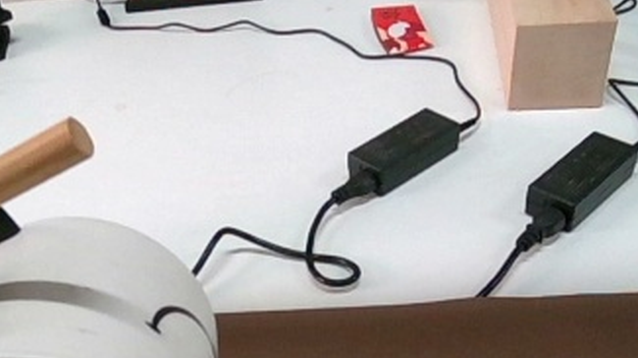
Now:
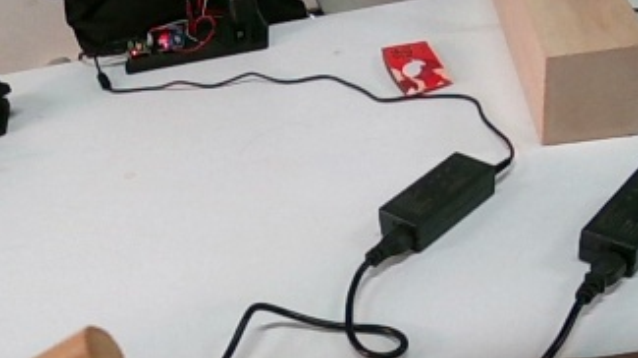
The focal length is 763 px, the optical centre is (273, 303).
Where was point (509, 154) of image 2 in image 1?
[475, 115]
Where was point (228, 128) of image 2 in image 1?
[218, 71]
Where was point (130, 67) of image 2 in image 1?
[130, 6]
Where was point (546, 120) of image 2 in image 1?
[513, 87]
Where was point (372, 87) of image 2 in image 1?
[357, 44]
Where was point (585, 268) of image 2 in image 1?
[528, 220]
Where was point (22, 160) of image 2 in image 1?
[19, 84]
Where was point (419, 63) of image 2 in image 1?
[404, 25]
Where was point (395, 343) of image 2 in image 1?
[348, 272]
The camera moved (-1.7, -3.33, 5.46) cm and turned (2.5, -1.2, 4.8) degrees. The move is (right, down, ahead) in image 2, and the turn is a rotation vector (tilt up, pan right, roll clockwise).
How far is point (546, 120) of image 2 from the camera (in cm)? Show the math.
Match in image 1: (513, 87)
Lens distortion: small
With the camera's turn undone = (513, 87) rotated by (-2.5, 1.2, -4.8) degrees = (510, 101)
Disparity in x = 510 − 546 = -36 px
Pixels from centre = 510 − 273 = 237 px
Depth = (focal length × move right − pixels from centre × move ahead) ÷ disparity = (763 × (-1.7) − 237 × 5.46) ÷ (-36) = (-1297.1 − 1294.02) ÷ (-36) = -2591.12 ÷ (-36) = 72.0 cm
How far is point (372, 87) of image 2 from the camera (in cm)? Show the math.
Match in image 1: (357, 44)
Lens distortion: small
With the camera's turn undone = (357, 44) rotated by (-2.5, 1.2, -4.8) degrees = (352, 73)
Disparity in x = 352 − 372 = -20 px
Pixels from centre = 352 − 273 = 79 px
Depth = (focal length × move right − pixels from centre × move ahead) ÷ disparity = (763 × (-1.7) − 79 × 5.46) ÷ (-20) = (-1297.1 − 431.34) ÷ (-20) = -1728.44 ÷ (-20) = 86.4 cm
